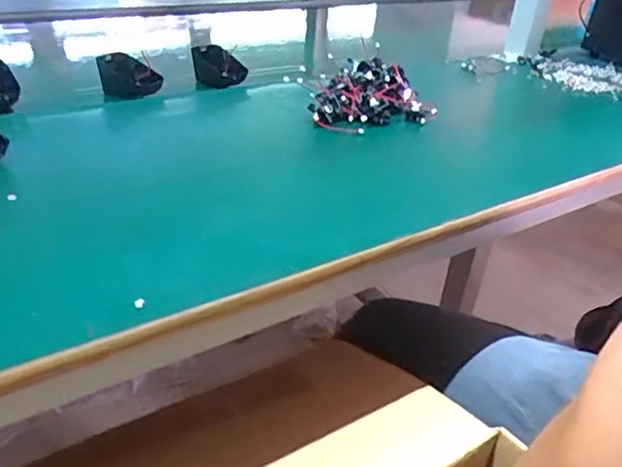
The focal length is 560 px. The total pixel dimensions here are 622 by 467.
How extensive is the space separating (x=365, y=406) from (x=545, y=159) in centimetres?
57.2

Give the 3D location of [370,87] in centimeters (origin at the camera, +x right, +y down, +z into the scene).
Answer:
(6.3, -15.5, 60.1)

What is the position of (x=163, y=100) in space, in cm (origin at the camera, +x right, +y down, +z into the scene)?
(-15.6, -14.0, 58.9)

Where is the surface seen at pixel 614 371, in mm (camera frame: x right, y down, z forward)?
(157, 71, 294)

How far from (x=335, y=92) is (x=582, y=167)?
0.487m

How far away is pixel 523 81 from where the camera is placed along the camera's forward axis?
781 millimetres

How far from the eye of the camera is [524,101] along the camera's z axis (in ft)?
2.613

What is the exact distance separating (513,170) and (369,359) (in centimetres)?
47.7

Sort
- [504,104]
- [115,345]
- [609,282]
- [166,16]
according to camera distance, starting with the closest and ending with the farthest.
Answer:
1. [115,345]
2. [504,104]
3. [166,16]
4. [609,282]

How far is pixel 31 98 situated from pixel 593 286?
53.67 inches

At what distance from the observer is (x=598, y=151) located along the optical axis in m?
0.867

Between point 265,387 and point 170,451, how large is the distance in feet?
0.309

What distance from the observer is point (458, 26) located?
263.1cm

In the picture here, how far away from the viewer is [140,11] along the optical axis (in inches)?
37.80

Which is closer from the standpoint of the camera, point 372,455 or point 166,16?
point 372,455

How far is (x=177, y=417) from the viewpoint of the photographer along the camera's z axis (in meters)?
0.437

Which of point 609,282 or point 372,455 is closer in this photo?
point 372,455

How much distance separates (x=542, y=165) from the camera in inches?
33.79

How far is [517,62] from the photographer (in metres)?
0.852

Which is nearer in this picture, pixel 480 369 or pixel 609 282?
pixel 480 369

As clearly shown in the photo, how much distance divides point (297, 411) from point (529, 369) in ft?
0.643

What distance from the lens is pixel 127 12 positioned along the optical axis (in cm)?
93.4

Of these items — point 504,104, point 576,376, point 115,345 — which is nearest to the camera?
point 115,345
